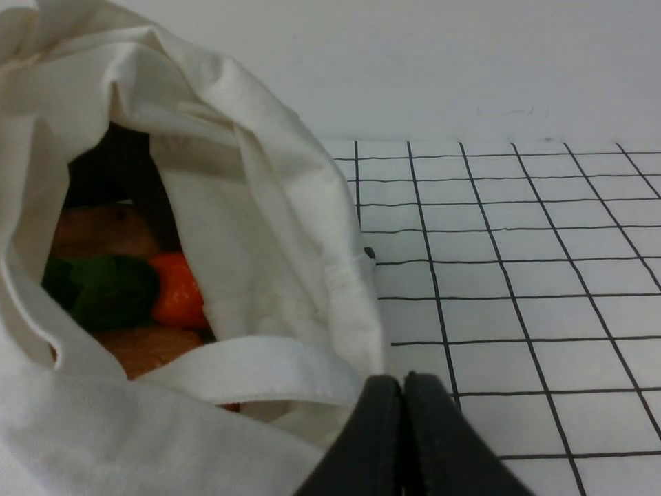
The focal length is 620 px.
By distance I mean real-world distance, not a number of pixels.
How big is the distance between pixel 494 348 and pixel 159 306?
0.608 feet

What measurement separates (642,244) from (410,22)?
10.10 inches

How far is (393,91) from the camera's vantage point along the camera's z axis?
558 millimetres

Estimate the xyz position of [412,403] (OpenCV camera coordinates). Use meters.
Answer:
(0.013, 0.025, 0.098)

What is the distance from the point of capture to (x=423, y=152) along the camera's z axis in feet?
1.82

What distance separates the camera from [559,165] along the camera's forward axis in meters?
0.54

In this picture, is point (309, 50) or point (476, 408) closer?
point (476, 408)

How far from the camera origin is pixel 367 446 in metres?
0.09

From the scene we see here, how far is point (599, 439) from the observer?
0.30 m

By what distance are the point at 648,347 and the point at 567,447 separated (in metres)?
0.10

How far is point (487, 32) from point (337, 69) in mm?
132

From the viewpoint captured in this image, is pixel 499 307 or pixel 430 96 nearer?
pixel 499 307

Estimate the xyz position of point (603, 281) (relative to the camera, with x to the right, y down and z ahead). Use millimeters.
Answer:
(181, 22, 405)

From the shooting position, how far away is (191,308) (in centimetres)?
32.4

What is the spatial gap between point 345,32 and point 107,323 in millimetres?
325

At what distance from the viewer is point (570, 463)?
0.29 metres

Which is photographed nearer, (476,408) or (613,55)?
(476,408)

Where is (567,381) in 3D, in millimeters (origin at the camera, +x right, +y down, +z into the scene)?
(129, 73, 332)

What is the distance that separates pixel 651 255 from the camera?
43.1 cm

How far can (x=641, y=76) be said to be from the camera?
0.55m

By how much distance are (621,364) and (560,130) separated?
30.2cm
